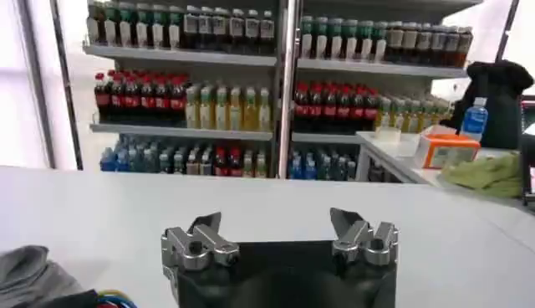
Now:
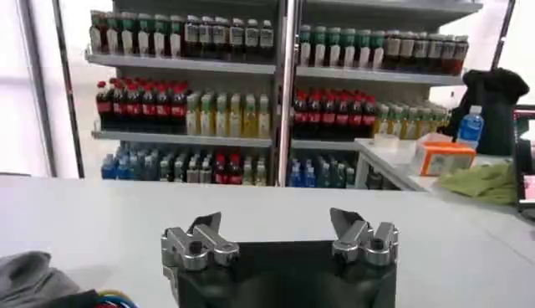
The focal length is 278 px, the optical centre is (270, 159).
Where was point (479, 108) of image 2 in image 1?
[483, 100]
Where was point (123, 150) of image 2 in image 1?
[122, 143]
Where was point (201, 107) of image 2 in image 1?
[200, 100]
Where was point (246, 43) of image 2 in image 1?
[246, 34]
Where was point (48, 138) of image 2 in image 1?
[47, 131]
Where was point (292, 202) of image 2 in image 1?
[293, 194]
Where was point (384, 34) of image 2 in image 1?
[386, 25]
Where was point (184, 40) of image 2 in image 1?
[183, 31]
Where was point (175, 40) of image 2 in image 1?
[173, 31]
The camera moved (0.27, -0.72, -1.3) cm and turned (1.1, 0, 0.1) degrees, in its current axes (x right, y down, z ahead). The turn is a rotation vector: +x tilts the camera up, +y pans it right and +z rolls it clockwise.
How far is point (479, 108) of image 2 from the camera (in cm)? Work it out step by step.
Same point in image 1: (483, 100)
Lens distortion: small
With the camera's turn undone = (483, 100) rotated by (-1.1, 0, -0.1) degrees = (482, 105)
Parallax in x = 482 - 479 = 3 px, too small to triangulate
Depth ≈ 92.3 cm
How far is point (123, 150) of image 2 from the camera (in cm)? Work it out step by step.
Same point in image 1: (122, 143)
Lens distortion: small
With the camera's turn undone = (122, 143) rotated by (-1.1, 0, -0.1) degrees = (122, 149)
Parallax in x = 122 - 123 = -1 px, too small to triangulate
Depth ≈ 159.0 cm
